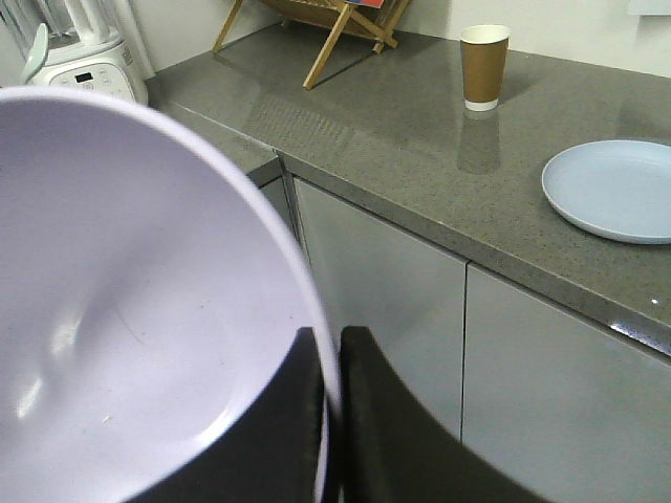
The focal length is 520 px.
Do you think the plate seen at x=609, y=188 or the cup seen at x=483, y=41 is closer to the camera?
The plate
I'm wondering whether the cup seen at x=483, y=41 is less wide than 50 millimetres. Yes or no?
No
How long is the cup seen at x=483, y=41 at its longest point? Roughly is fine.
149 millimetres
